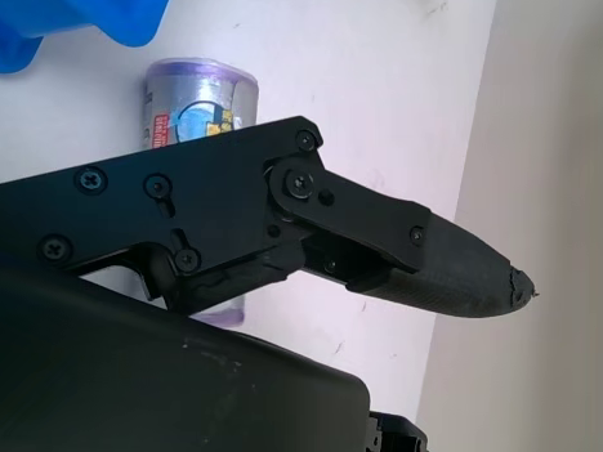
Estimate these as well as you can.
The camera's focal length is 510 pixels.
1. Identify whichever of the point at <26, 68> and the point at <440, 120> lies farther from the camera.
The point at <440, 120>, by depth.
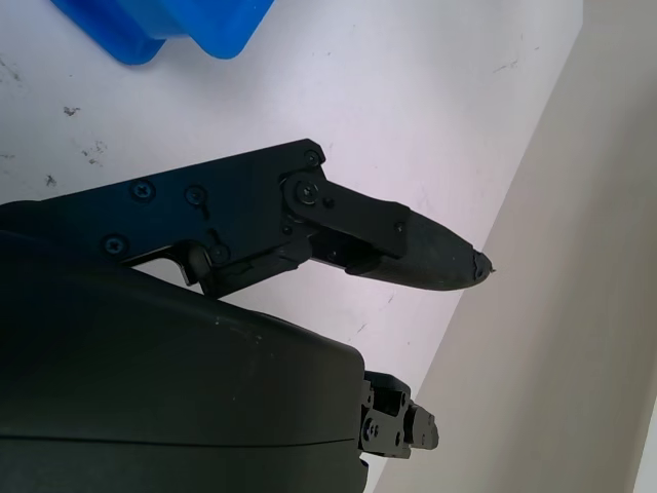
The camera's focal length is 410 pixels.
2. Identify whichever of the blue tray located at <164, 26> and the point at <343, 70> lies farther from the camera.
The point at <343, 70>, by depth.
